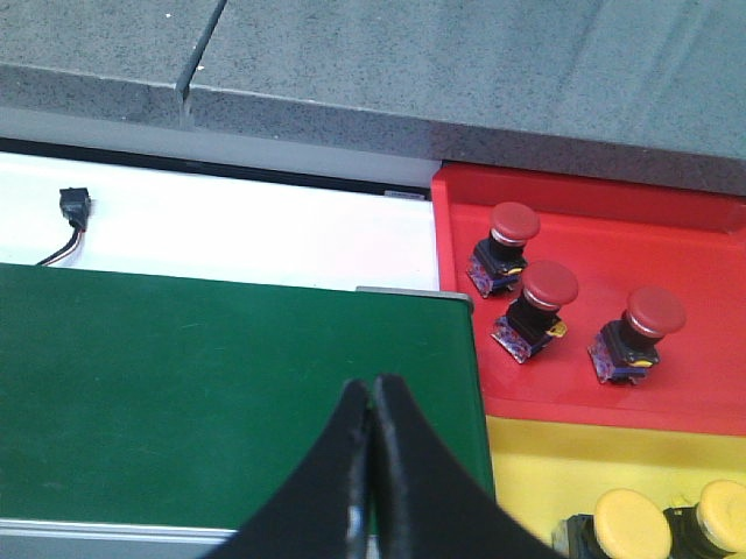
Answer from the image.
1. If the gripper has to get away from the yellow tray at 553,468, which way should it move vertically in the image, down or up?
Up.
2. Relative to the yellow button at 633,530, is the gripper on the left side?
Yes.
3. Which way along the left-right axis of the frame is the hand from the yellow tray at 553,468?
Left.
